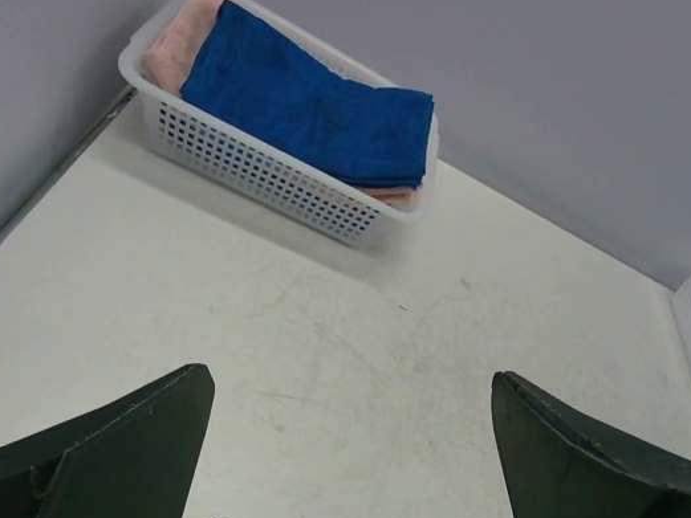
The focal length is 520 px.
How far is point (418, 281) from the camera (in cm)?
67.6
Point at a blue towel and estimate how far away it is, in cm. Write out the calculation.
Position in the image: (357, 131)
Opposite edges: (200, 50), (425, 156)
Span in pixels = √((425 - 200)² + (156 - 50)²) = 249 px
Actual span ≈ 26.1 cm
Depth = focal length × actual span / span in pixels = 520 × 26.1 / 249 = 54.5 cm
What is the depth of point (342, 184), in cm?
54.3
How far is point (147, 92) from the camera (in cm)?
48.9
